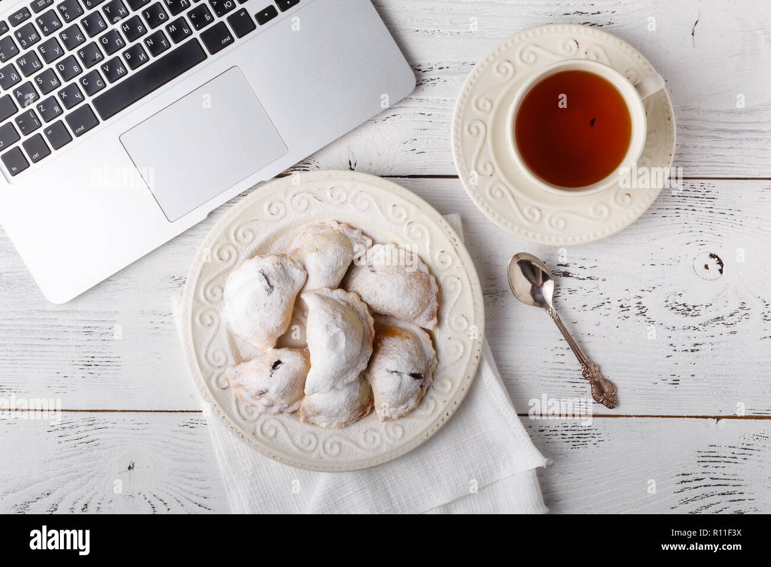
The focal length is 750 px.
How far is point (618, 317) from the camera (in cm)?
60.7
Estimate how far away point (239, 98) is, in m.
0.557
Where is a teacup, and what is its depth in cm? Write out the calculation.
Position in the image: (631, 107)
Edge pixels: (514, 161), (662, 82)
Size in pixels = sqrt((662 - 514)**2 + (161 - 82)**2) = 168 px
True size ~ 11.7 cm
Distance = focal length * true size / size in pixels = 750 * 11.7 / 168 = 52.2 cm
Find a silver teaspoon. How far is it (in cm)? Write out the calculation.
Position in the image: (540, 295)
Edge pixels: (514, 255), (613, 407)
Size in pixels = sqrt((613 - 514)**2 + (407 - 255)**2) = 181 px
True size ~ 14.3 cm
Distance = focal length * true size / size in pixels = 750 * 14.3 / 181 = 59.3 cm
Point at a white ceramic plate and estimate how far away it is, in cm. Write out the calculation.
Position in the image: (274, 236)
Edge pixels: (293, 176), (374, 463)
Size in pixels = sqrt((374 - 293)**2 + (463 - 176)**2) = 298 px
True size ~ 22.4 cm
Distance = focal length * true size / size in pixels = 750 * 22.4 / 298 = 56.4 cm
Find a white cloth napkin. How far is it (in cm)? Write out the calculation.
Position in the image: (409, 480)
Edge pixels: (228, 486), (536, 449)
Size in pixels = sqrt((536 - 228)**2 + (486 - 449)**2) = 310 px
True size ~ 24.4 cm
Distance = focal length * true size / size in pixels = 750 * 24.4 / 310 = 59.0 cm
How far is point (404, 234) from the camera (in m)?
0.565
